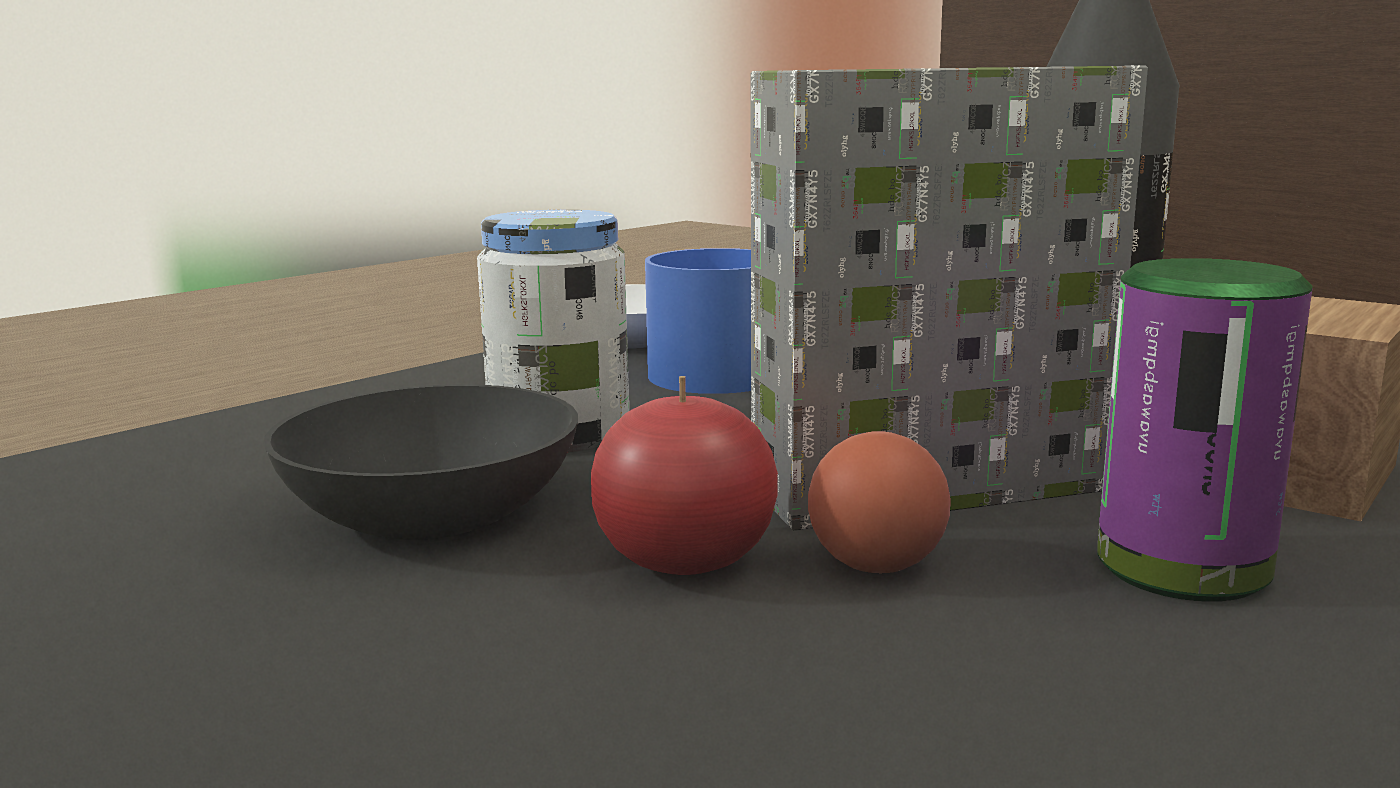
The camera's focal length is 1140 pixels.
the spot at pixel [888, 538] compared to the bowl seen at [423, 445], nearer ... The spot at pixel [888, 538]
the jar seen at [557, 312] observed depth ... 589 millimetres
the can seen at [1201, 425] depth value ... 413 millimetres
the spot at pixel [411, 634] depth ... 417 millimetres
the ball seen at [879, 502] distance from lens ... 433 millimetres
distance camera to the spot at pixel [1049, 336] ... 517 millimetres
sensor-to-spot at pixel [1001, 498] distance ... 532 millimetres
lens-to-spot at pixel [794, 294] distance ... 477 millimetres
